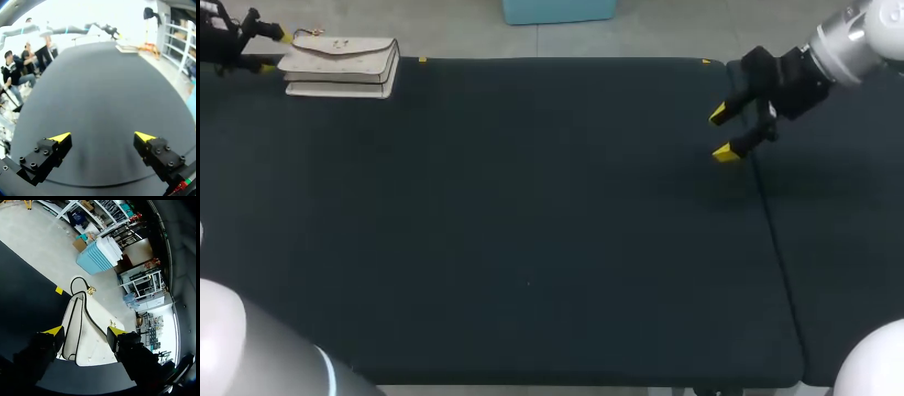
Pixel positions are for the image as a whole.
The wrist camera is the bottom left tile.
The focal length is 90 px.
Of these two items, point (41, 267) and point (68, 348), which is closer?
point (68, 348)

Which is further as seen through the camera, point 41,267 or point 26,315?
point 41,267

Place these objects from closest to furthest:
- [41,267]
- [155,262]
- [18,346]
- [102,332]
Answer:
[18,346], [102,332], [41,267], [155,262]

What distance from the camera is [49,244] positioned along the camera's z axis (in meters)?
1.07

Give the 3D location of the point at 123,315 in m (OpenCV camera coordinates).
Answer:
(0.925, 0.599, 2.973)

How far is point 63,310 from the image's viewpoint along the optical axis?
17.2cm

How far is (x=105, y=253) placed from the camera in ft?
4.15

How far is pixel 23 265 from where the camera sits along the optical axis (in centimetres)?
11.3

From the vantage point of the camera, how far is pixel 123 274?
3.53m

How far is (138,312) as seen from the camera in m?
4.89

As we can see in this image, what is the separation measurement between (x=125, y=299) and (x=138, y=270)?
4.486 ft

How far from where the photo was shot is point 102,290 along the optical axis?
208.5 centimetres

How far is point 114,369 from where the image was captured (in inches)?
10.59

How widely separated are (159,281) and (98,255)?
3325 mm

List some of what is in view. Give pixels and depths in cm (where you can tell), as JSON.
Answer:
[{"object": "small gold-coloured fitting", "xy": [90, 290], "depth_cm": 20.2}, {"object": "thin black strap", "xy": [72, 284]}]

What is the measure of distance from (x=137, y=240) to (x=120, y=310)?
12.494 ft

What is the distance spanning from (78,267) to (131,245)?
3848 millimetres

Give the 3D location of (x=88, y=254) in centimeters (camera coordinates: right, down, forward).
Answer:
(-13.6, -73.7, 133.2)
